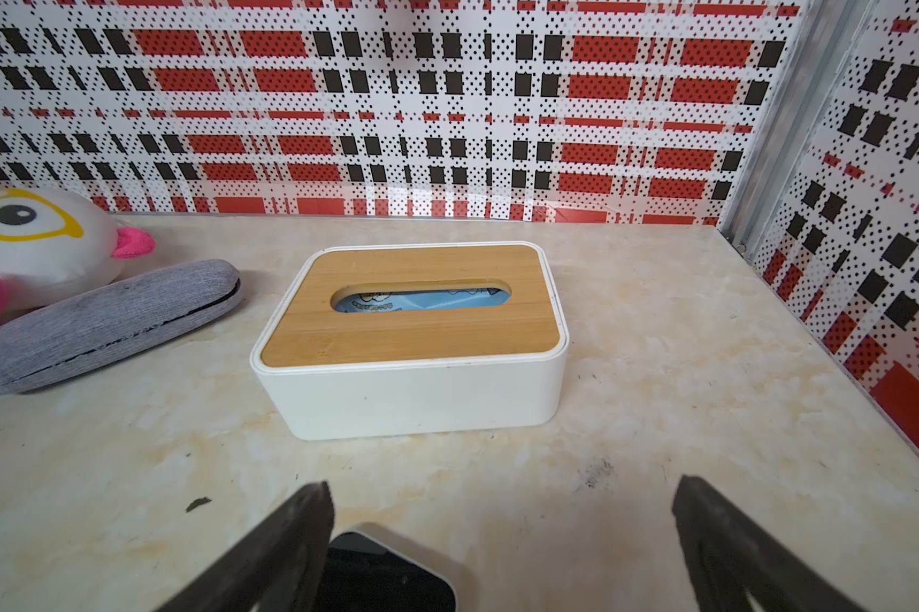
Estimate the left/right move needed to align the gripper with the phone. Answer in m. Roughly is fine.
About 0.06 meters to the left.
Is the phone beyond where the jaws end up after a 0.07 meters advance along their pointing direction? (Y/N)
N
